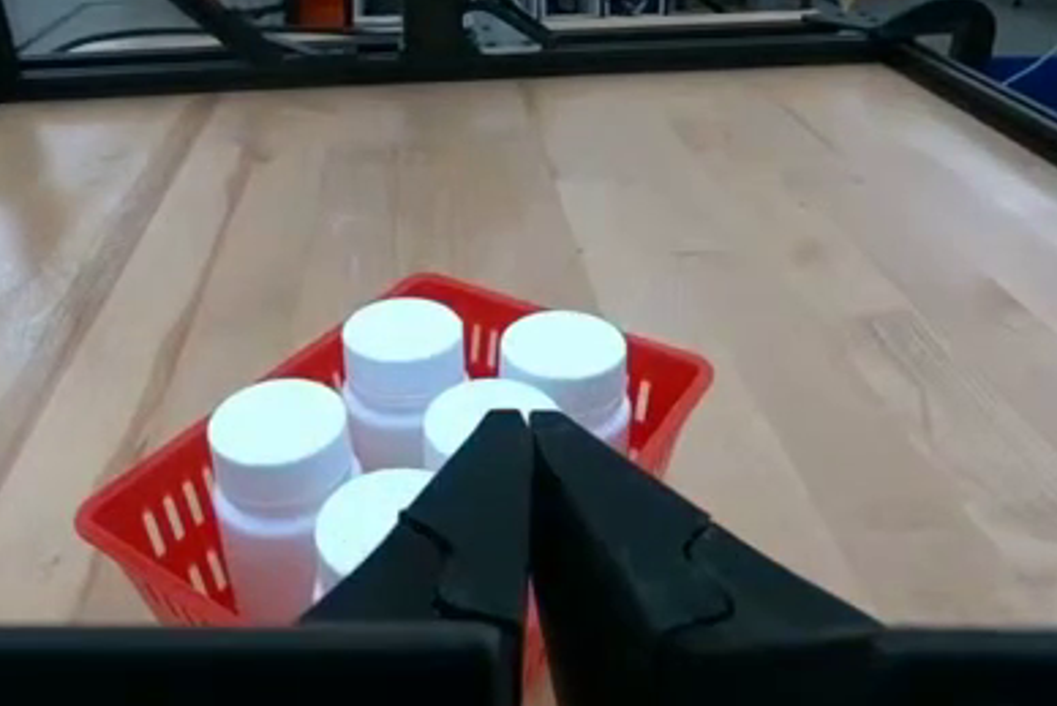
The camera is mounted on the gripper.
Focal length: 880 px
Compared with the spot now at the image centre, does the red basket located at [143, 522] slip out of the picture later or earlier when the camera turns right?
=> Earlier
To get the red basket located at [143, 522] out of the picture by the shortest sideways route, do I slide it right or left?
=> Left
